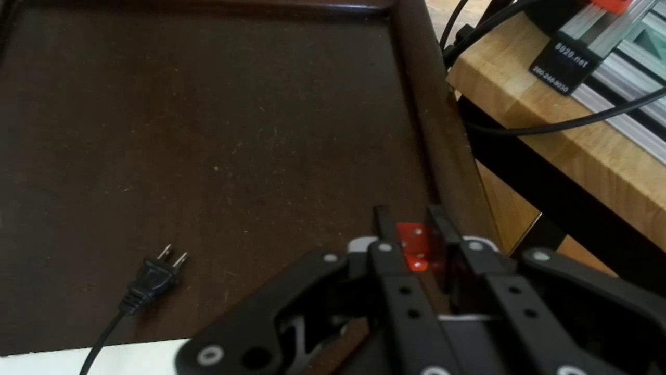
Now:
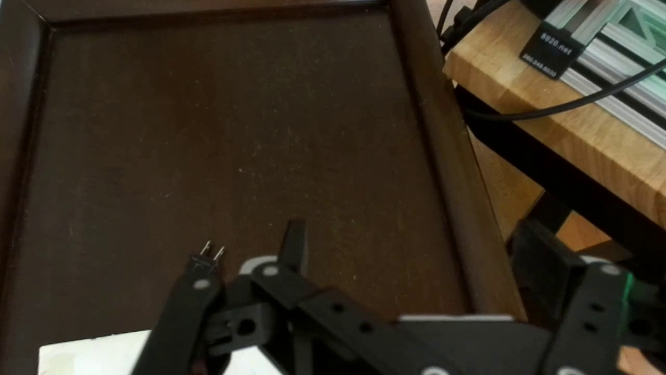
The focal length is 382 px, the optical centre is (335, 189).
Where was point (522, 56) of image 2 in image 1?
[532, 69]
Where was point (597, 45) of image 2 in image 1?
[614, 59]
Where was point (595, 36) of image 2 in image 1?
[612, 51]
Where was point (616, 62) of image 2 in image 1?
[634, 77]
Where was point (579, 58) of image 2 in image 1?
[595, 72]
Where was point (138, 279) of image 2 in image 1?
[76, 285]
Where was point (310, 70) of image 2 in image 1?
[303, 70]
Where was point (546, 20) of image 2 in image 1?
[561, 29]
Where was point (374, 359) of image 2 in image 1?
on the gripper
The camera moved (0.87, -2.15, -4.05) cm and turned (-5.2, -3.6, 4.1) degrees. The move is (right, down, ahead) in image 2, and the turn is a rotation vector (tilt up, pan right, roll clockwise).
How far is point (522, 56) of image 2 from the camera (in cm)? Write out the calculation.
Same point in image 1: (532, 69)
Lens distortion: small
Without the rotation = (532, 69) rotated by (5.2, 3.6, -4.1) degrees = (560, 9)
Parallax in y = 9 − 56 = -47 px
Pixels from centre = 9 − 189 = -180 px
Depth = (focal length × move down − pixels from centre × move ahead) / parallax = (382 × (-2.15) − (-180) × (-4.05)) / (-47) = (-821.3 − 729) / (-47) = -1550.3 / (-47) = 33.0 cm
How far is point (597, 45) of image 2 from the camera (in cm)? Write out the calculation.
Same point in image 1: (614, 59)
Lens distortion: small
Without the rotation = (614, 59) rotated by (5.2, 3.6, -4.1) degrees = (653, -12)
Parallax in y = -12 − 45 = -57 px
Pixels from centre = -12 − 189 = -201 px
Depth = (focal length × move down − pixels from centre × move ahead) / parallax = (382 × (-2.15) − (-201) × (-4.05)) / (-57) = (-821.3 − 814.05) / (-57) = -1635.35 / (-57) = 28.7 cm
